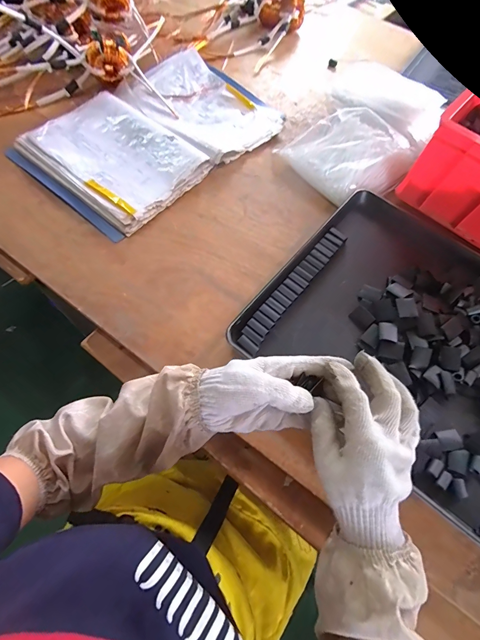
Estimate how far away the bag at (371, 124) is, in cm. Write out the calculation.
Edge pixels: (412, 80), (323, 196)
Physical size ≈ 29.3 cm
Size in the image = sqrt((412 - 323)^2 + (196 - 80)^2) = 146 px
Focal length ≈ 310 px
Depth = focal length * physical size / size in the image = 310 * 29.3 / 146 = 62.2 cm
